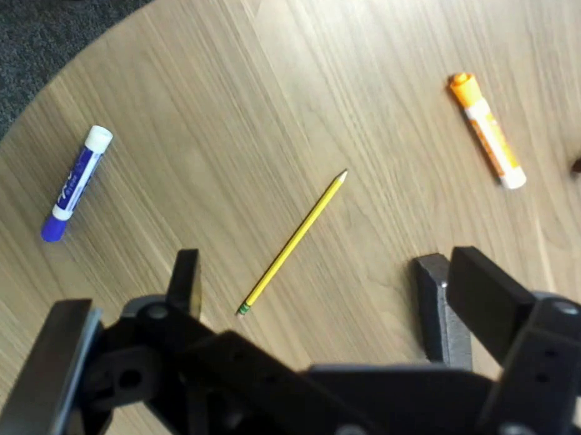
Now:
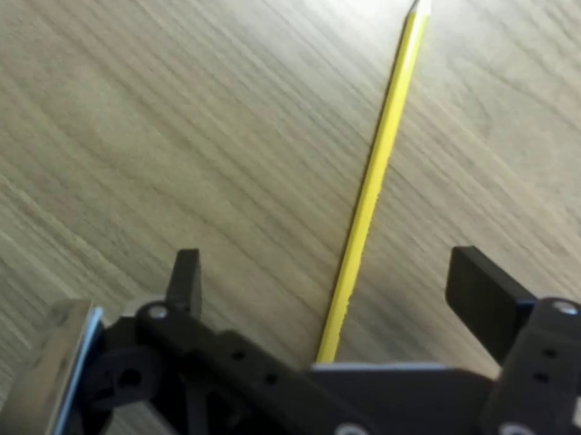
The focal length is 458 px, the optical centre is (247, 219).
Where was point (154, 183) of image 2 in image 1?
[208, 206]
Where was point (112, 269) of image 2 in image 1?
[174, 235]
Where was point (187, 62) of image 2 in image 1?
[241, 163]
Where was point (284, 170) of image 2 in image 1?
[265, 218]
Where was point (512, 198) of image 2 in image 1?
[349, 255]
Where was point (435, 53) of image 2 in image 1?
[340, 194]
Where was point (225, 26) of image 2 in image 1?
[263, 155]
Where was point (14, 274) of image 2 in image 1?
[126, 224]
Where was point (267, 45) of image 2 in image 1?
[277, 168]
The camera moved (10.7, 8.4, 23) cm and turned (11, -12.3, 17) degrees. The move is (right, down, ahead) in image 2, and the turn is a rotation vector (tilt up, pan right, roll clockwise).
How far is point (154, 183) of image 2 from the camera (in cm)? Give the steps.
Match in image 1: (208, 206)
Lens distortion: small
Corrected for the turn = (208, 206) rotated by (-11, 12.3, -17) degrees = (317, 291)
Parallax in x = 317 - 154 = 163 px
Pixels from centre = 317 - 247 = 70 px
Depth = (focal length · move right - pixels from centre · move ahead) / parallax = (458 · 10.7 - 70 · 23) / 163 = (4900.6 - 1610) / 163 = 3290.6 / 163 = 20.2 cm
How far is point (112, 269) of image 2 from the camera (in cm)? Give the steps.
Match in image 1: (174, 235)
Lens distortion: small
Corrected for the turn = (174, 235) rotated by (-11, 12.3, -17) degrees = (292, 330)
Parallax in x = 292 - 112 = 180 px
Pixels from centre = 292 - 247 = 45 px
Depth = (focal length · move right - pixels from centre · move ahead) / parallax = (458 · 10.7 - 45 · 23) / 180 = (4900.6 - 1035) / 180 = 3865.6 / 180 = 21.5 cm
